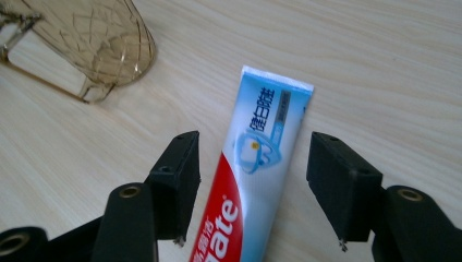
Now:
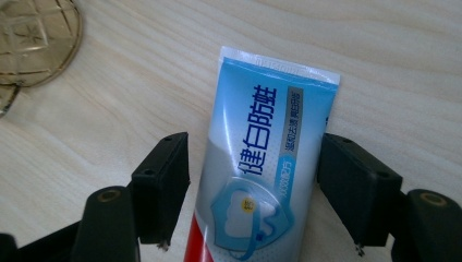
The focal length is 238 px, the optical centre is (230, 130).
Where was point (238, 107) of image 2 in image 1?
[251, 97]
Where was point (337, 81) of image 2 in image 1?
[311, 89]
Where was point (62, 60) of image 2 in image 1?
[142, 71]
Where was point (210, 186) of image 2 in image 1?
[233, 136]
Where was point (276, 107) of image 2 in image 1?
[274, 99]
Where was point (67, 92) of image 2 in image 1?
[141, 91]
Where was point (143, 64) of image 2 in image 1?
[192, 77]
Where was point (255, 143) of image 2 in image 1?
[260, 115]
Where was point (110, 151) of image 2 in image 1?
[166, 126]
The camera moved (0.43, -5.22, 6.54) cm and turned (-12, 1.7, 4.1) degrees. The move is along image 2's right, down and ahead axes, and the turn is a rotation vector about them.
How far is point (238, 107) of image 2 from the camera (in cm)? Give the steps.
Same point in image 1: (251, 97)
Lens distortion: small
Corrected for the turn = (251, 97) rotated by (12, -1.7, -4.1) degrees = (240, 43)
Shift in y = 43 - 107 = -64 px
Pixels from centre = 43 - 130 = -87 px
Depth = (focal length * move down - pixels from centre * move ahead) / shift = (238 * (-5.22) - (-87) * 6.54) / (-64) = (-1242.36 - (-568.98)) / (-64) = -673.38 / (-64) = 10.5 cm
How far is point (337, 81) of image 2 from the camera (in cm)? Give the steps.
Same point in image 1: (311, 89)
Lens distortion: small
Corrected for the turn = (311, 89) rotated by (12, -1.7, -4.1) degrees = (303, 30)
Shift in y = 30 - 81 = -51 px
Pixels from centre = 30 - 130 = -100 px
Depth = (focal length * move down - pixels from centre * move ahead) / shift = (238 * (-5.22) - (-100) * 6.54) / (-51) = (-1242.36 - (-654)) / (-51) = -588.36 / (-51) = 11.5 cm
